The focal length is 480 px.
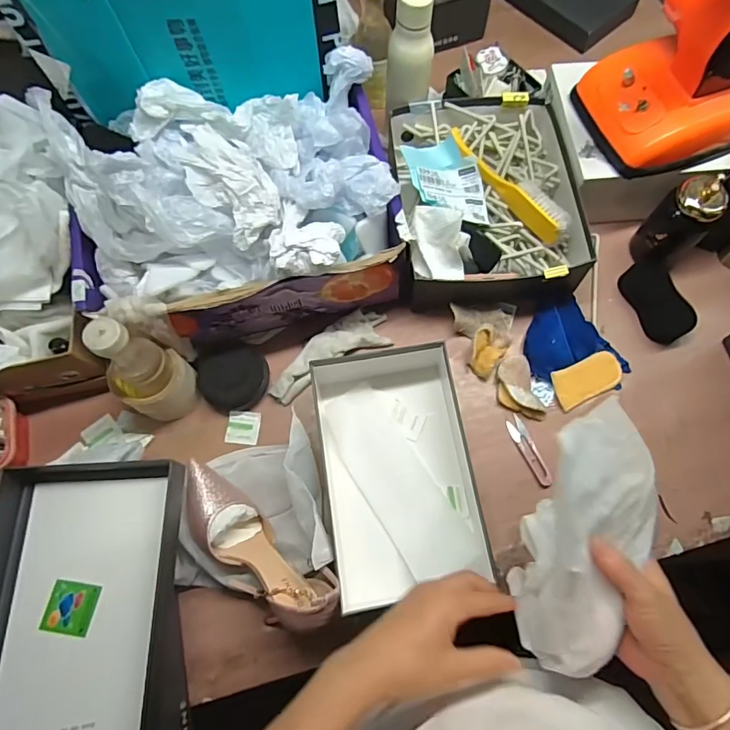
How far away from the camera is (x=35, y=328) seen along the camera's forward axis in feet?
2.099

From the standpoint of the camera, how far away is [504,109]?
2.465ft

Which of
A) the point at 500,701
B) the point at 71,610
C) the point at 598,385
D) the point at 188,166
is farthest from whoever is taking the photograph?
the point at 598,385

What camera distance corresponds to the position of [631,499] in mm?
374

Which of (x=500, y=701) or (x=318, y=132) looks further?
(x=318, y=132)

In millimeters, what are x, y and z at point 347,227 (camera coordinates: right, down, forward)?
(-20, -175, 621)

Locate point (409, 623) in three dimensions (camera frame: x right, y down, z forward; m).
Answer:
(0.034, 0.193, 0.355)

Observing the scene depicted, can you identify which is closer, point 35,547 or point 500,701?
point 500,701

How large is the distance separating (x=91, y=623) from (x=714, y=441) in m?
0.802

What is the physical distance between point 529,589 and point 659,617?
10.0cm

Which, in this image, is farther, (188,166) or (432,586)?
(188,166)

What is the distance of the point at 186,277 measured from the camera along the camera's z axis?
23.99 inches

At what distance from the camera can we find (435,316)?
0.734 meters

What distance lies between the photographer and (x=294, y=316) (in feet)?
2.275

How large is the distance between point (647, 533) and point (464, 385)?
1.121ft

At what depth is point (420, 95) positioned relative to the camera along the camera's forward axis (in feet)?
2.434

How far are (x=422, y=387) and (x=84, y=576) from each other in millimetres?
457

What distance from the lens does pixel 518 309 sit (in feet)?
2.394

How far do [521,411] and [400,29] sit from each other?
551 millimetres

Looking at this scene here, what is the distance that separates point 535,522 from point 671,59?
64.1 centimetres

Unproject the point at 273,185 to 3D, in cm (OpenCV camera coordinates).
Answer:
(-11.2, -22.5, 62.3)

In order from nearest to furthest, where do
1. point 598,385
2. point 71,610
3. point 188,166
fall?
point 71,610, point 188,166, point 598,385

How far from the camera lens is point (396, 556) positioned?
1.938 feet
